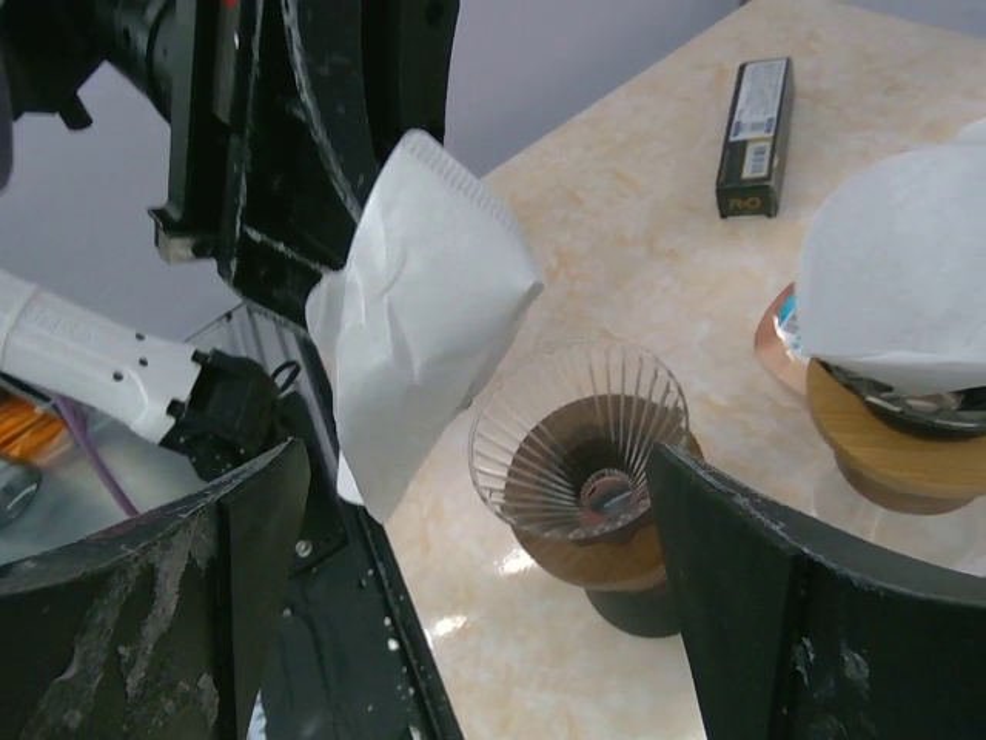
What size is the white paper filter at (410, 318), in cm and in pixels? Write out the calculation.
Physical size ≈ 7.1 cm
Endpoints: (340, 443), (486, 187)
Size in pixels = √((486 - 340)² + (443 - 187)²) = 295 px
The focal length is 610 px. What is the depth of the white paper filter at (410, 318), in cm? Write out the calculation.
Depth = focal length · physical size / size in pixels = 610 · 7.1 / 295 = 14.7 cm
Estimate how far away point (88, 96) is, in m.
0.573
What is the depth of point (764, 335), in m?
0.423
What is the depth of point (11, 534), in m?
0.685
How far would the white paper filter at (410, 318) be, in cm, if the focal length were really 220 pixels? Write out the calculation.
Depth = focal length · physical size / size in pixels = 220 · 7.1 / 295 = 5.3 cm
